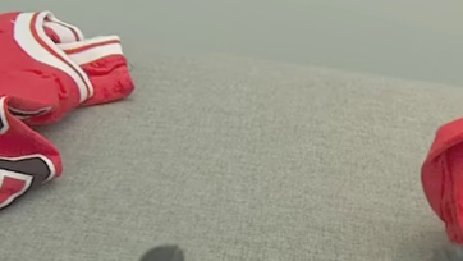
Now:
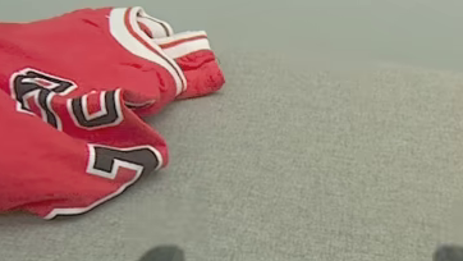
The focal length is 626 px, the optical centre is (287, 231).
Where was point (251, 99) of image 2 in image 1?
[162, 105]
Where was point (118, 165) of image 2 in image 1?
[4, 176]
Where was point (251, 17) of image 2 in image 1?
[185, 21]
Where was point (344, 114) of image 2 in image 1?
[256, 119]
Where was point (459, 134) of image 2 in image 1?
[371, 138]
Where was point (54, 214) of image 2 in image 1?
out of view
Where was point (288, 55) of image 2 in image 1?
[207, 60]
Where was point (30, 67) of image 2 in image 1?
out of view
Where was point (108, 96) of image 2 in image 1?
out of view
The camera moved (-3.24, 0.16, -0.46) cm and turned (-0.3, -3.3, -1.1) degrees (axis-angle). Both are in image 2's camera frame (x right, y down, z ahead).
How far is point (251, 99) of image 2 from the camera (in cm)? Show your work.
Same point in image 1: (162, 105)
Lens distortion: small
Corrected for the turn = (162, 105) rotated by (0.3, 3.3, 1.1) degrees = (201, 101)
Parallax in x = 201 - 251 = -50 px
Pixels from centre = 201 - 287 = -86 px
Depth = (focal length * move right - pixels from centre * move ahead) / parallax = (626 * (-3.24) - (-86) * (-0.46)) / (-50) = (-2028.24 - 39.56) / (-50) = -2067.8 / (-50) = 41.4 cm
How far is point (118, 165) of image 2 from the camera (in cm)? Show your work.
Same point in image 1: (4, 176)
Lens distortion: small
Corrected for the turn = (4, 176) rotated by (0.3, 3.3, 1.1) degrees = (47, 169)
Parallax in x = 47 - 118 = -71 px
Pixels from centre = 47 - 287 = -240 px
Depth = (focal length * move right - pixels from centre * move ahead) / parallax = (626 * (-3.24) - (-240) * (-0.46)) / (-71) = (-2028.24 - 110.4) / (-71) = -2138.64 / (-71) = 30.1 cm
